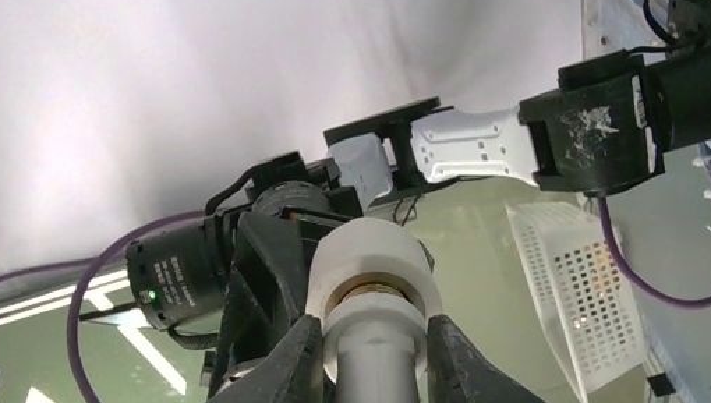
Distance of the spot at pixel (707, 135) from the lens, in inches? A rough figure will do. approximately 16 in
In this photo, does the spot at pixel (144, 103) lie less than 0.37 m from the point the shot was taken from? nope
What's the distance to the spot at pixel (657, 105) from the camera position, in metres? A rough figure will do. approximately 0.39 m
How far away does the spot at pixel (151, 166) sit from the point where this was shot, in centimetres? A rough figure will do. approximately 78 cm
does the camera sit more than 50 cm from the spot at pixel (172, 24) yep
